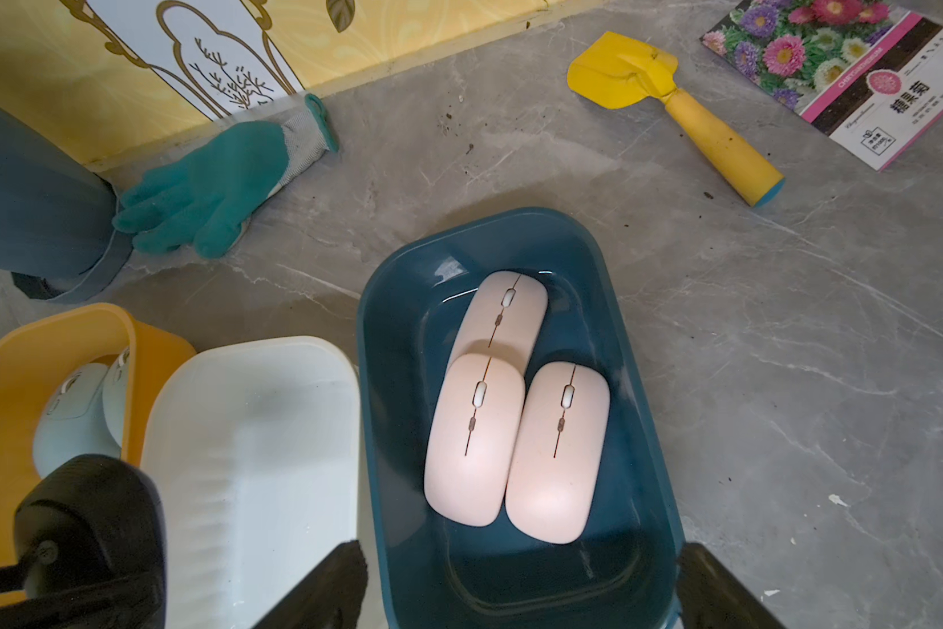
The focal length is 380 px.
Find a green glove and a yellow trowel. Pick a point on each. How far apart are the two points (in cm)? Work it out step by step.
Green glove: pixel (213, 184), depth ≈ 36.9 cm
Yellow trowel: pixel (715, 135), depth ≈ 28.2 cm
Offset in the image plane ≈ 43.6 cm
Depth offset = 36.9 - 28.2 = 8.7 cm
Total distance = sqrt(offset in the image plane^2 + depth offset^2) = sqrt(43.6^2 + 8.7^2) = 44.5 cm
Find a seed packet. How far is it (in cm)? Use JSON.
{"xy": [846, 77], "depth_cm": 29.8}
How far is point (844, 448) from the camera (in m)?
0.246
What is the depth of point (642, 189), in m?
0.312
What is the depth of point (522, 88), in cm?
35.8
